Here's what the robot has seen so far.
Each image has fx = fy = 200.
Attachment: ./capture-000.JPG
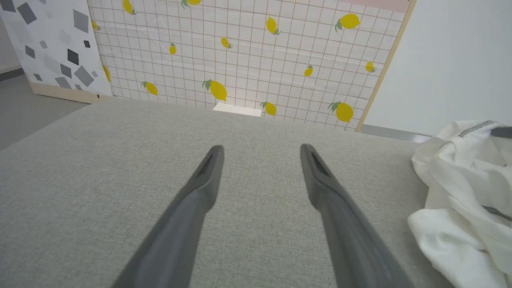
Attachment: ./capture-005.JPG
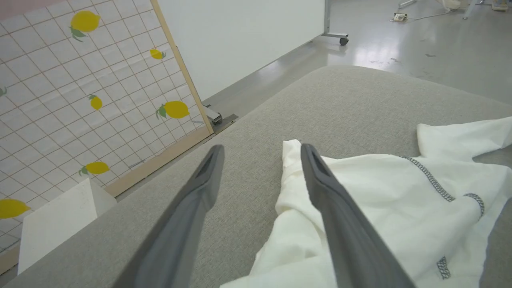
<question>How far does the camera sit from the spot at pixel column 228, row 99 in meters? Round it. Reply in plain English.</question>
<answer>Somewhere near 1.18 metres.</answer>
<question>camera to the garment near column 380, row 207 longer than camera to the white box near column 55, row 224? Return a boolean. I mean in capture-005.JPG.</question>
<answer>False</answer>
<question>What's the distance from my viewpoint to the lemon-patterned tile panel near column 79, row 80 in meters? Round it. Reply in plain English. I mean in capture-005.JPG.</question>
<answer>The camera is 0.55 metres from the lemon-patterned tile panel near column 79, row 80.</answer>
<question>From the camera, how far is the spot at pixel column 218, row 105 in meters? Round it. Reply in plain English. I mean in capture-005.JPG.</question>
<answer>It's 1.15 metres away.</answer>
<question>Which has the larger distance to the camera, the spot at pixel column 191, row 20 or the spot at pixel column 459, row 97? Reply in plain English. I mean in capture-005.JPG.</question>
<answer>I think the spot at pixel column 191, row 20.</answer>
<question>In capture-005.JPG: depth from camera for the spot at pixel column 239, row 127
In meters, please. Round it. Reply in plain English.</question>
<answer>Roughly 0.38 metres from the viewpoint.</answer>
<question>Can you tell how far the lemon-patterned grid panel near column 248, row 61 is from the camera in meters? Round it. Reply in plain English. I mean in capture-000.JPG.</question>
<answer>About 0.85 metres from the camera.</answer>
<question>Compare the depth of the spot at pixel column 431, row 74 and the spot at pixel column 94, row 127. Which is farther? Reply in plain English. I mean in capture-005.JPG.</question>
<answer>Farther: the spot at pixel column 431, row 74</answer>
